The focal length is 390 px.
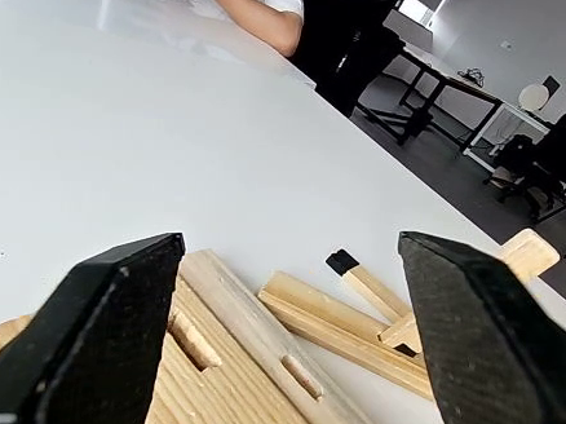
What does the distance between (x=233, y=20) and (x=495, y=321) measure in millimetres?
994

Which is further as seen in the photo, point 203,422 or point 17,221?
point 17,221

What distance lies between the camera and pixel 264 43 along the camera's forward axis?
3.076ft

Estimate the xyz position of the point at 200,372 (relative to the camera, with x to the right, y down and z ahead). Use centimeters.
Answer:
(-4.2, 8.2, 19.8)

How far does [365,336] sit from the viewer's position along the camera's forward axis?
0.292 m

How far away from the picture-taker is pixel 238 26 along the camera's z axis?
3.106 ft

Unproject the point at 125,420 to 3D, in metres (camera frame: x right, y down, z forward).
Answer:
(-0.028, 0.037, 0.069)

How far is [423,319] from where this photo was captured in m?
0.087

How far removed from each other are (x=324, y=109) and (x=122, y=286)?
735 millimetres

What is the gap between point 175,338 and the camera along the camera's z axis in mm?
215

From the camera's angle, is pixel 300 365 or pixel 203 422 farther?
pixel 300 365

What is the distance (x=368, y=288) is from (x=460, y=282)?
0.949ft

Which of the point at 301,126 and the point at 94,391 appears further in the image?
the point at 301,126

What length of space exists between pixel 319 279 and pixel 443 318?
0.276 meters

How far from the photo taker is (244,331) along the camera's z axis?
9.19 inches

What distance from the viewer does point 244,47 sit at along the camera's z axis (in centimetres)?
84.5

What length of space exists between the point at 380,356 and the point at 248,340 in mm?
111

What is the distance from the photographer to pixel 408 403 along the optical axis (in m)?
0.284

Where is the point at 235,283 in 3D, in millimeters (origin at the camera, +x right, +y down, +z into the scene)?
(-32, 48, 261)

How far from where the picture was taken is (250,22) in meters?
0.895

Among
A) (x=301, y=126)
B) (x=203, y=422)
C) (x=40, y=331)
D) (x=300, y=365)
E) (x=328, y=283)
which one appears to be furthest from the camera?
(x=301, y=126)

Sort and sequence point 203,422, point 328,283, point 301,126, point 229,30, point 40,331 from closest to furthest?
point 40,331
point 203,422
point 328,283
point 301,126
point 229,30
